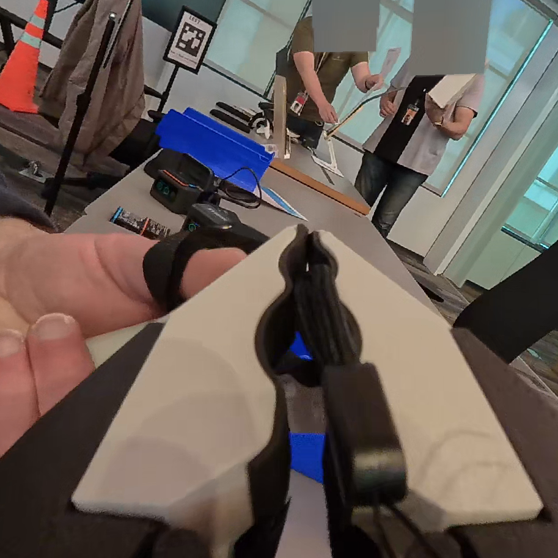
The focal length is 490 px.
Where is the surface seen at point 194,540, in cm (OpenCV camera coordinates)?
(-1.0, 3.2, 6.0)

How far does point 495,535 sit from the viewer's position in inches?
2.34

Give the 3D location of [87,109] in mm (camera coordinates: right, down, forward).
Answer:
(-727, -644, 1932)

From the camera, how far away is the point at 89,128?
6.483ft

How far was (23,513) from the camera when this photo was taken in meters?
0.064

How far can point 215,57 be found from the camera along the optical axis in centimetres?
481.3

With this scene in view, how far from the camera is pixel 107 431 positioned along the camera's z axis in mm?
75

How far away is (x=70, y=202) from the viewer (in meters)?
2.462

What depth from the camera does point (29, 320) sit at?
0.219 metres

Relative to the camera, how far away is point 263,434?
0.243ft

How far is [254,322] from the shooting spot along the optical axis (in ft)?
0.316
